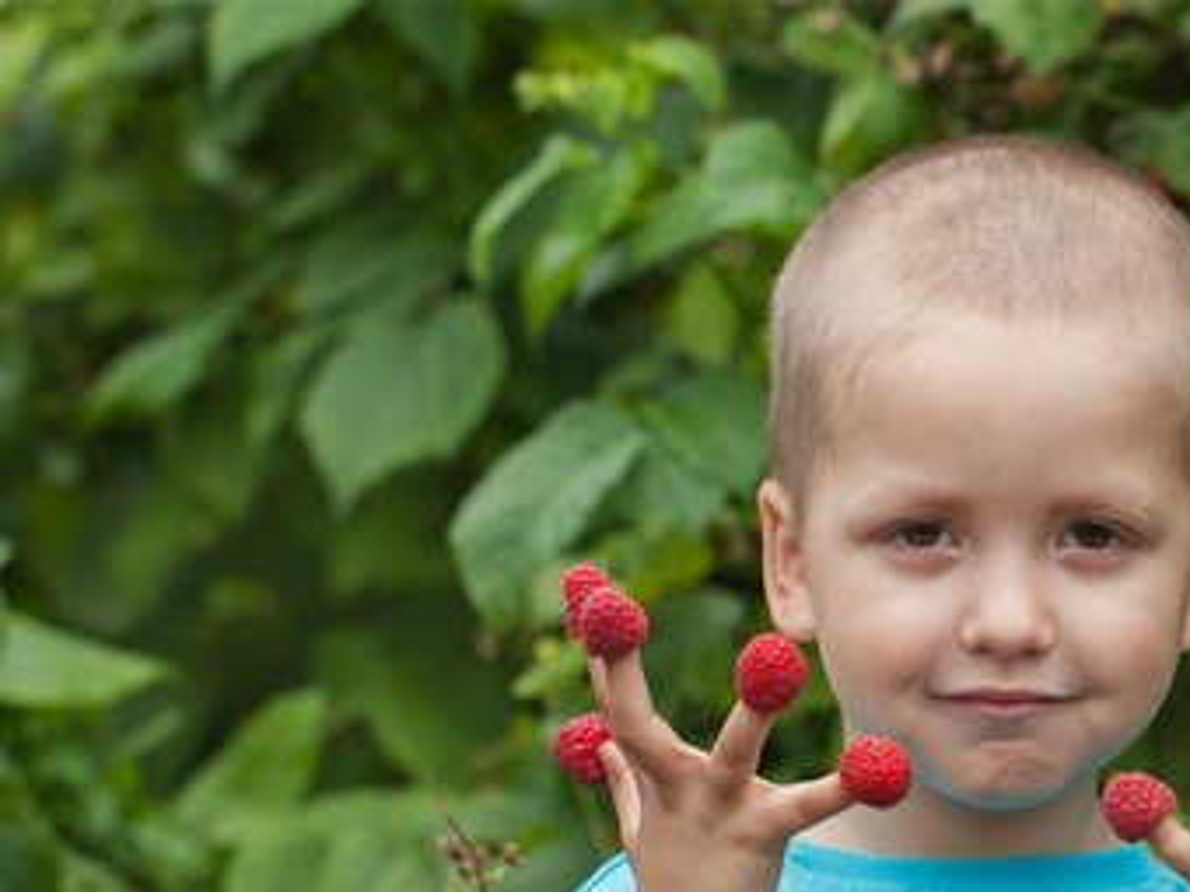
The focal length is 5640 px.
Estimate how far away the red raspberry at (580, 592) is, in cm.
153.4
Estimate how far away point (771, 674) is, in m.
1.51
